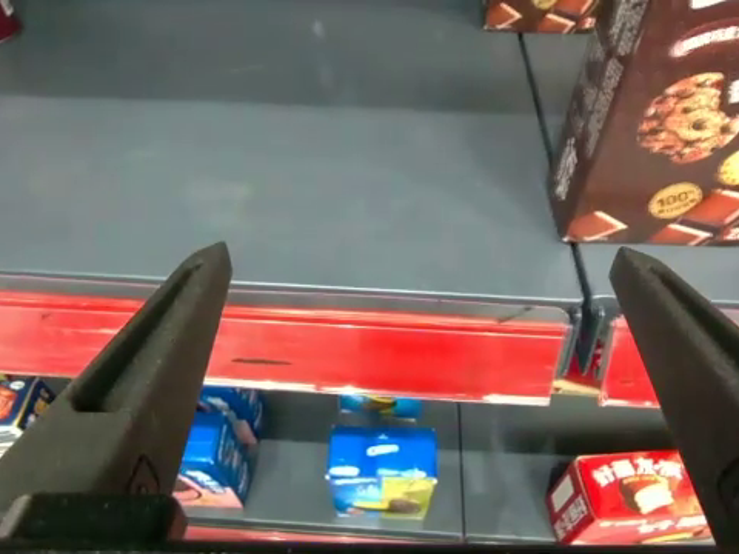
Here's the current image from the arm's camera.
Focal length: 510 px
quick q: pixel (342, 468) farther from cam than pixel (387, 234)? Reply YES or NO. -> YES.
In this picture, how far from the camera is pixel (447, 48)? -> 34.7 centimetres.
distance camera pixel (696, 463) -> 9.0 centimetres.
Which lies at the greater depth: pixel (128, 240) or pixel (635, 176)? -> Pixel (128, 240).
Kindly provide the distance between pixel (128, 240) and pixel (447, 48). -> 24.4 centimetres.
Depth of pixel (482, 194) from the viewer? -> 25.1 centimetres.
